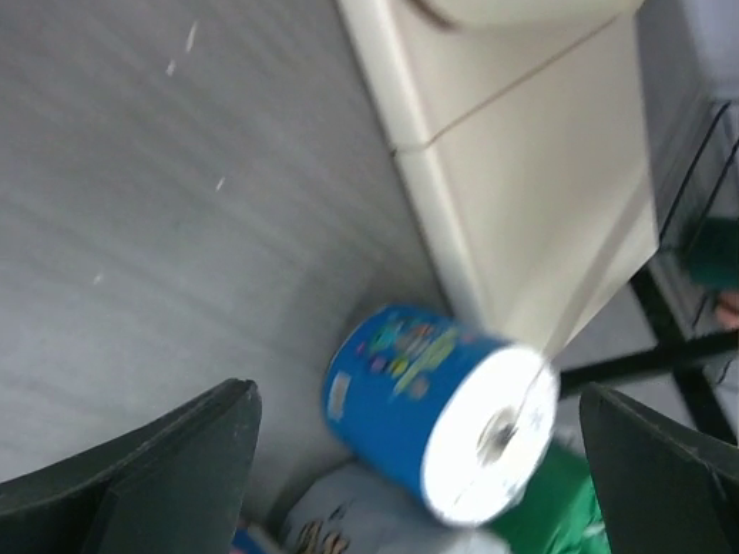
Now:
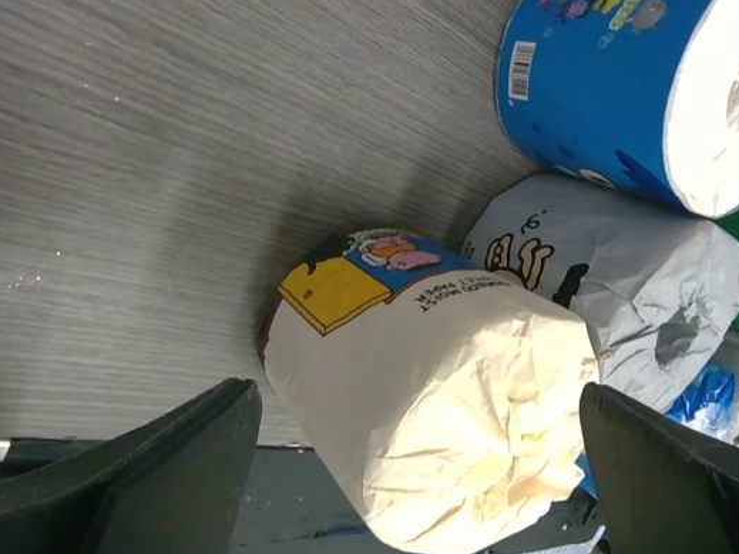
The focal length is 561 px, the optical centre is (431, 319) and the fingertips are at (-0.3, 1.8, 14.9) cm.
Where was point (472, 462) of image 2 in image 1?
out of view
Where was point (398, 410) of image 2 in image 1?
out of view
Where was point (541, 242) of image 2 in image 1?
[341, 534]
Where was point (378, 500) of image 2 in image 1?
out of view
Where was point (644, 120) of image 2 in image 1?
[410, 461]
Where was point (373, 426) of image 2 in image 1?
out of view
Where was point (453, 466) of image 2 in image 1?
out of view
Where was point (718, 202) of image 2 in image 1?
[475, 516]
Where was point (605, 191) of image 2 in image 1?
[397, 491]
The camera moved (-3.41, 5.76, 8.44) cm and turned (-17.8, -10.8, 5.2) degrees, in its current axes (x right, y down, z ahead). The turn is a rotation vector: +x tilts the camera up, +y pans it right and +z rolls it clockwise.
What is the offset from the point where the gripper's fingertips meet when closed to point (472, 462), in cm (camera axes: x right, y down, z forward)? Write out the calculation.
In image 1: out of view, so can't triangulate
Depth by eye ≈ 19.8 cm
Right of the camera = (x - centre x) * depth / focal length = (472 - 431) * 19.8 / 561 = 1.4 cm
Down from the camera = (y - centre y) * depth / focal length = (462 - 319) * 19.8 / 561 = 5.0 cm
Offset = (right, down, depth) - fingertips = (1.4, 5.0, 19.8) - (-0.3, 1.8, 14.9) = (1.7, 3.2, 4.9) cm
Between the fingers? no
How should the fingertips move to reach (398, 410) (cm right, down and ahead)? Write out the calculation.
In image 1: out of view, so can't triangulate
Depth by eye ≈ 18.2 cm
Right of the camera = (x - centre x) * depth / focal length = (398 - 431) * 18.2 / 561 = -1.1 cm
Down from the camera = (y - centre y) * depth / focal length = (410 - 319) * 18.2 / 561 = 3.0 cm
Offset = (right, down, depth) - fingertips = (-1.1, 3.0, 18.2) - (-0.3, 1.8, 14.9) = (-0.8, 1.2, 3.3) cm
Between the fingers? no
